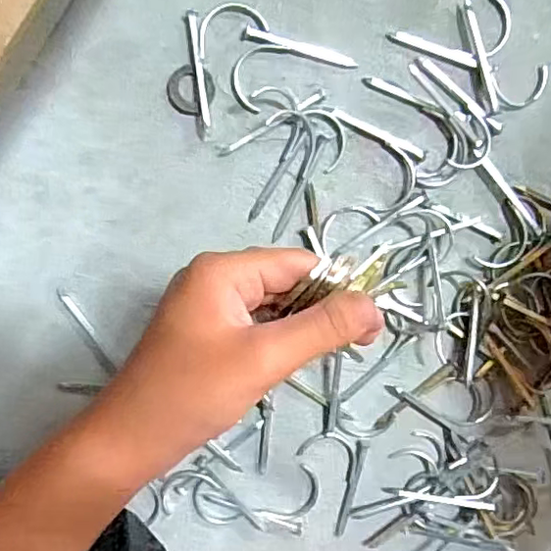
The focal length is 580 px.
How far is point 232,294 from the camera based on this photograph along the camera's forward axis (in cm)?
23.0

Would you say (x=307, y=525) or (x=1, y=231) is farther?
(x=307, y=525)

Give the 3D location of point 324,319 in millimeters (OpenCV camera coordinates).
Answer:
(19, 17, 221)

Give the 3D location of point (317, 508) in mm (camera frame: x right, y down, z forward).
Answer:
(27, 149, 368)

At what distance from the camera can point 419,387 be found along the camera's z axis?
36.1 cm

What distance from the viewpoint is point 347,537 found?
1.231ft

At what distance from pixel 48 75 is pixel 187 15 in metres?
0.082

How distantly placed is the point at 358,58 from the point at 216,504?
28.2 cm

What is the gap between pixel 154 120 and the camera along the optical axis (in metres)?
0.324

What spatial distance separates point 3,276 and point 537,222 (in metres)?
0.316

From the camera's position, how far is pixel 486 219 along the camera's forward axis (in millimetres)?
350

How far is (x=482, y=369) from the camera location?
36.5 centimetres

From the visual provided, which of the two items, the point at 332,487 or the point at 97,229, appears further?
the point at 332,487

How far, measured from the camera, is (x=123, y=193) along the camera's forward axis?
0.328m

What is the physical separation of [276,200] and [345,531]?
21.8cm

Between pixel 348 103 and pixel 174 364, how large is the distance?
0.638ft

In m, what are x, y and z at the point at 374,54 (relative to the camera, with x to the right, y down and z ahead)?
(0.056, -0.127, 0.330)

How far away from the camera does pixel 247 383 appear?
213 mm

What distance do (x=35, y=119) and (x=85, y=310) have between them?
110 millimetres

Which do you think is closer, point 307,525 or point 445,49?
point 445,49

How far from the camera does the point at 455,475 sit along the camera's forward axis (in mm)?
367
